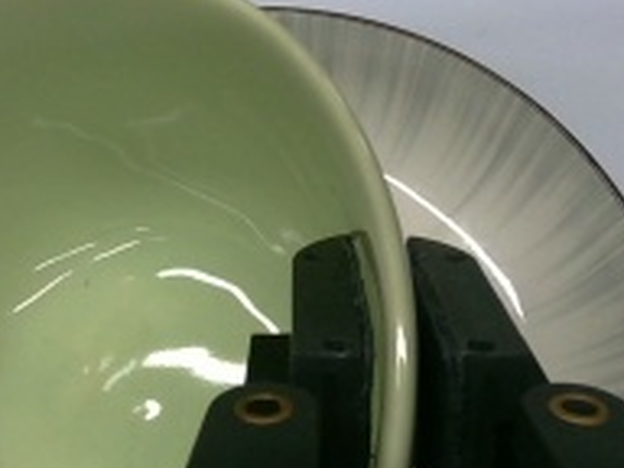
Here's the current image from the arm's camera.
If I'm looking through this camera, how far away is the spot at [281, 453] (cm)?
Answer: 6.2 centimetres.
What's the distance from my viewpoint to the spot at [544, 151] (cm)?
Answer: Looks like 14.2 centimetres.
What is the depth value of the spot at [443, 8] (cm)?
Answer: Maybe 19.9 centimetres.
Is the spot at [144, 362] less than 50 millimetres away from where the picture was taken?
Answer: no
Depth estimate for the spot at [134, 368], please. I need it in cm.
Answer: Roughly 13.1 centimetres from the viewpoint.
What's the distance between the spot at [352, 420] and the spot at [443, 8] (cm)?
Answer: Roughly 15.5 centimetres.
